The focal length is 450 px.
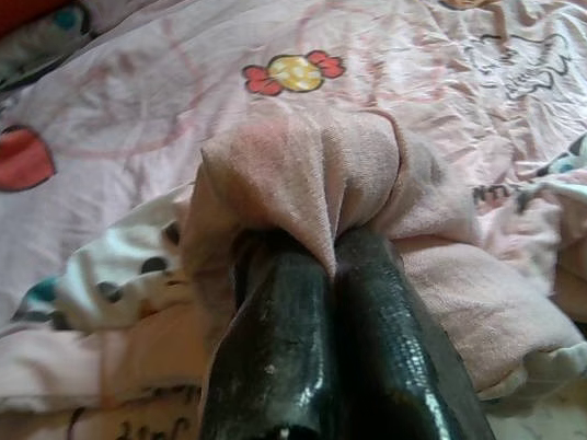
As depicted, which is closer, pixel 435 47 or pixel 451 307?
pixel 451 307

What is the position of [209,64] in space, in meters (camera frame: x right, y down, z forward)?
(-0.094, -0.173, 0.488)

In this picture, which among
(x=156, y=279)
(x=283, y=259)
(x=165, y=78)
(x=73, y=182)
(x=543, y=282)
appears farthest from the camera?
(x=165, y=78)

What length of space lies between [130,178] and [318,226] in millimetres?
375

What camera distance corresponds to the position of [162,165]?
1.397 feet

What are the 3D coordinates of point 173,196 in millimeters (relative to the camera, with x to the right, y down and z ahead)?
(-90, -17, 328)

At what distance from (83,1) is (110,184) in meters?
0.308

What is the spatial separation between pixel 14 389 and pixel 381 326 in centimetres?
28.9

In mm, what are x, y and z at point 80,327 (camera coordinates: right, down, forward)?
(-145, 73, 297)

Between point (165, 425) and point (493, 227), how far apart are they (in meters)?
0.247

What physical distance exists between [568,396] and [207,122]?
396mm

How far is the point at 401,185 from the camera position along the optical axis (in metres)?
0.105

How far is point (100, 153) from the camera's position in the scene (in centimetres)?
42.4

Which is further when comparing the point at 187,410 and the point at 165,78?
the point at 165,78

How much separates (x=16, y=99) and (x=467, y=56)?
496 mm

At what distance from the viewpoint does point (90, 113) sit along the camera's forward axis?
43.3cm

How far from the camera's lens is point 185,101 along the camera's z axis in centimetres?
46.6

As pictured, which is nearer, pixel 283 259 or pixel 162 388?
pixel 283 259

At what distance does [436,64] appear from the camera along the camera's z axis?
1.695ft

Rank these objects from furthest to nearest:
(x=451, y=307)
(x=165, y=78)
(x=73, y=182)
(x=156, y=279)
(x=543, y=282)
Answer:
(x=165, y=78) > (x=73, y=182) > (x=156, y=279) > (x=543, y=282) > (x=451, y=307)

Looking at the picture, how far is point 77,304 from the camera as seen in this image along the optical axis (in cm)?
30.1

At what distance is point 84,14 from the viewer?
56.3cm

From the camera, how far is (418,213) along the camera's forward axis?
0.115 meters
